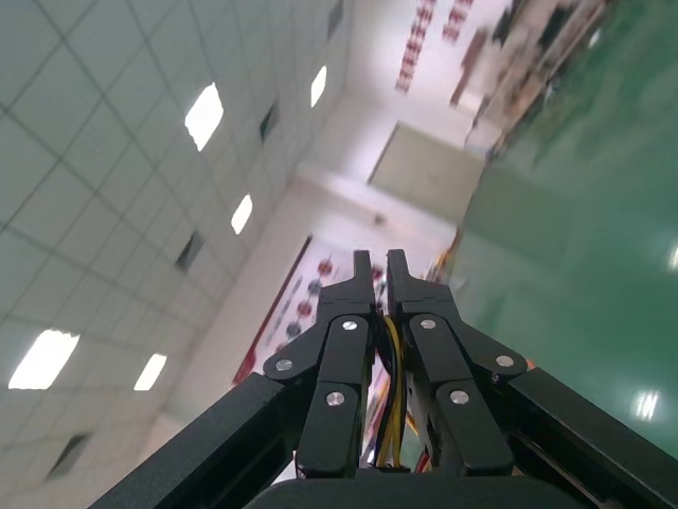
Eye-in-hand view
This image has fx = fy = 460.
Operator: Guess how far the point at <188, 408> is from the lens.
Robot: 364.3 inches.
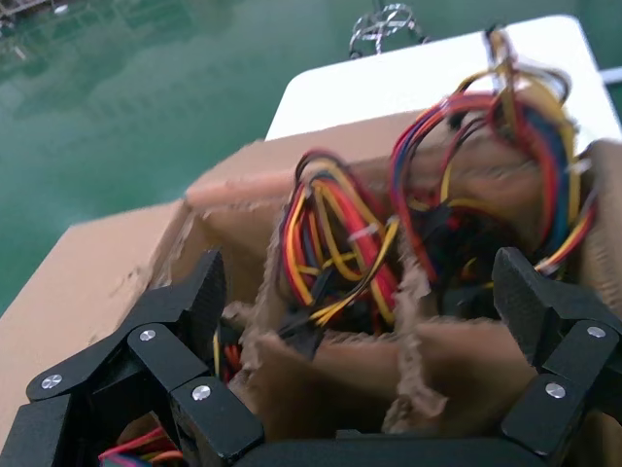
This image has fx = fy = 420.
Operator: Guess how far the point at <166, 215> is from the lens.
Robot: 12.2 inches.
